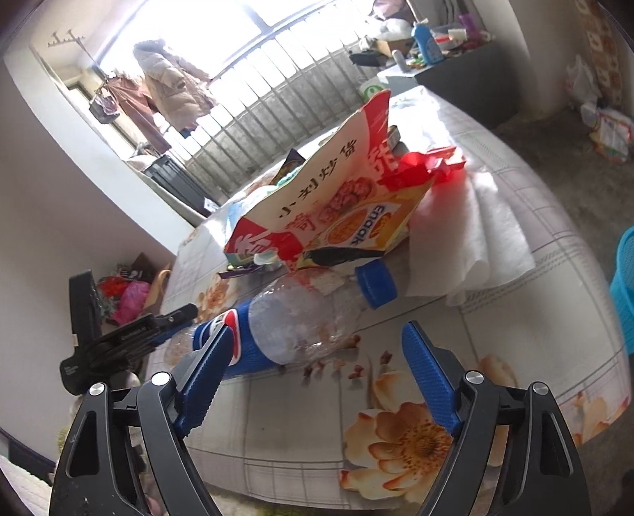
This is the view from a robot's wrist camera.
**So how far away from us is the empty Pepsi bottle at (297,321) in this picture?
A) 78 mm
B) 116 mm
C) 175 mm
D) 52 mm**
C)

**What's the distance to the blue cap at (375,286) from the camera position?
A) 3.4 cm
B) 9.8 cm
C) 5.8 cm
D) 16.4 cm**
D)

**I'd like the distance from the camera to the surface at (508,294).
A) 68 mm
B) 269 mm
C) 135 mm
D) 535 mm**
C)

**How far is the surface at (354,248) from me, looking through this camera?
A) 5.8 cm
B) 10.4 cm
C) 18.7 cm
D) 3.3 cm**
C)

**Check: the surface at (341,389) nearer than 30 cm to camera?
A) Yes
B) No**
A)

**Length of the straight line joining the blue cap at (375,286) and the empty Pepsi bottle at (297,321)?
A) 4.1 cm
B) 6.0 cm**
B)

